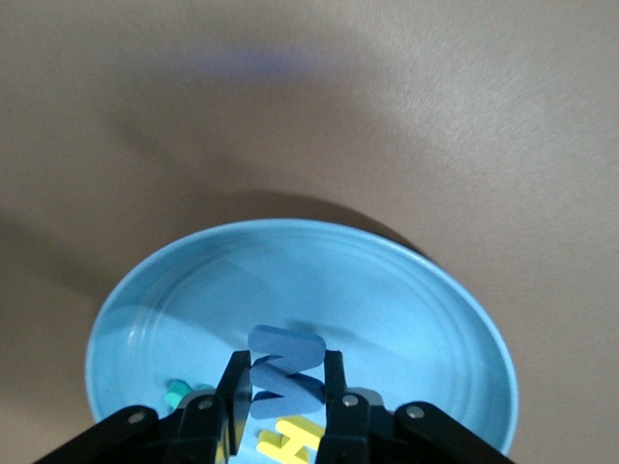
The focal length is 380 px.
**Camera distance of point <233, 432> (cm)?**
Estimated at 12.3 cm.

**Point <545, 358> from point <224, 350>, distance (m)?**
~0.156 m

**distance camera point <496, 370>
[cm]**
Approximately 16.3 cm.

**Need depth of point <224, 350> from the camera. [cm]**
Roughly 18.5 cm.

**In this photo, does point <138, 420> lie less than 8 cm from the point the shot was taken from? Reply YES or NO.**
NO

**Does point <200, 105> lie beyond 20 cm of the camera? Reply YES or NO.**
NO

